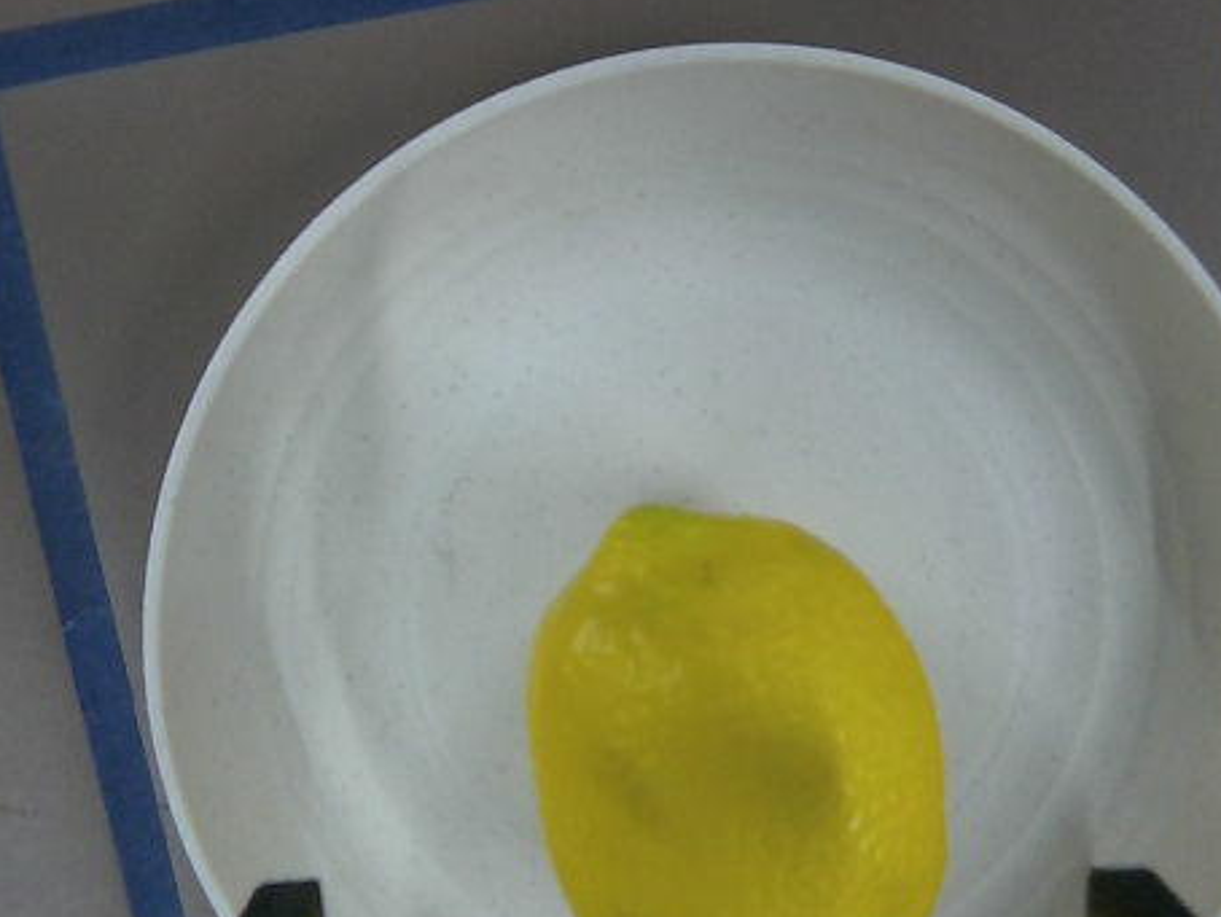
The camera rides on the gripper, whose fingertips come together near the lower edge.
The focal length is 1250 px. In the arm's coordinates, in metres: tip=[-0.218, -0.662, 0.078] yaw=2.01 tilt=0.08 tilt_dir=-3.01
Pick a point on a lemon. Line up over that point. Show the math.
Lemon: pixel (735, 732)
Where the gripper would land: (690, 871)
Gap right in the image ≈ 0.006 m
Gap up in the image ≈ 0.019 m
Image right, in the arm's axes = (cos(yaw), sin(yaw)) = (cos(2.01), sin(2.01)) = (-0.425, 0.905)
Image up, in the arm's axes = (-sin(yaw), cos(yaw)) = (-0.905, -0.425)
Move = gap right × image right + gap up × image up = 0.006 × (-0.425, 0.905) + 0.019 × (-0.905, -0.425) = (-0.020, -0.003) m
New position = tip + move = (-0.218, -0.662) + (-0.020, -0.003) = (-0.238, -0.665) m
Length of the move = √((-0.020)² + (-0.003)²) = 0.02022 m
Already lined up (within 0.02 m)? 0.02022 ≥ 0.02, so no
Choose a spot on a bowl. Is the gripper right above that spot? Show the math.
Bowl: pixel (805, 289)
Where the gripper would land: (690, 871)
Gap right in the image ≈ 0.026 m
Gap up in the image ≈ 0.086 m
Image right, in the arm's axes = (cos(yaw), sin(yaw)) = (cos(2.01), sin(2.01)) = (-0.425, 0.905)
Image up, in the arm's axes = (-sin(yaw), cos(yaw)) = (-0.905, -0.425)
Move = gap right × image right + gap up × image up = 0.026 × (-0.425, 0.905) + 0.086 × (-0.905, -0.425) = (-0.089, -0.013) m
New position = tip + move = (-0.218, -0.662) + (-0.089, -0.013) = (-0.307, -0.675) m
Length of the move = √((-0.089)² + (-0.013)²) = 0.090 m
Lined up (within 0.02 m)? 0.090 ≥ 0.02, so no
